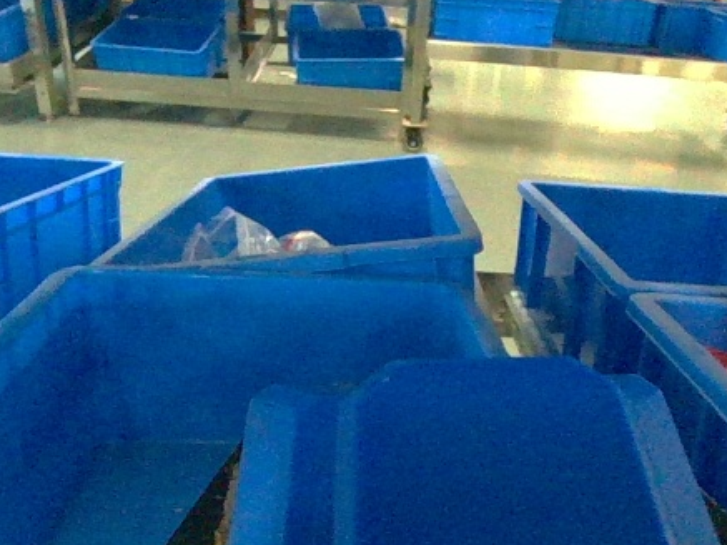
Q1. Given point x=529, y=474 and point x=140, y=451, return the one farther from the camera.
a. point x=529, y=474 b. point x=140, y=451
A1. b. point x=140, y=451

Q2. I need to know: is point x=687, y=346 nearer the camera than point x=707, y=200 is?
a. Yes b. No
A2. a. Yes

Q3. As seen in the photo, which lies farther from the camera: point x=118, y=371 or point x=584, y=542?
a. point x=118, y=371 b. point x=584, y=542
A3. a. point x=118, y=371

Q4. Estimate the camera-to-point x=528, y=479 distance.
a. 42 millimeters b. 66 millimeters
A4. b. 66 millimeters

